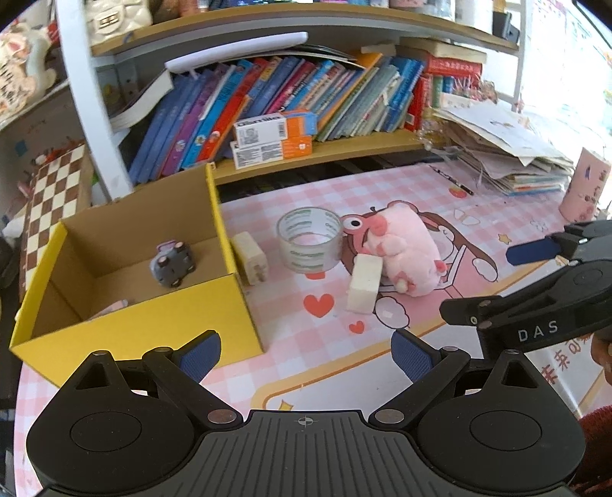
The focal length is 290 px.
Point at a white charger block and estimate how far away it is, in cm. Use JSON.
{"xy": [251, 258], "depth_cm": 31.6}
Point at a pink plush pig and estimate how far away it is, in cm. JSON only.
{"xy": [406, 252], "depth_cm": 29.2}
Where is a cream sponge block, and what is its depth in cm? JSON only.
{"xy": [364, 283], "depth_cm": 28.3}
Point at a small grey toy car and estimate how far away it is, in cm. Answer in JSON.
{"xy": [172, 264], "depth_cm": 32.8}
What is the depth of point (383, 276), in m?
0.337
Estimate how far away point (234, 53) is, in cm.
31.6
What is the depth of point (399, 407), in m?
0.063
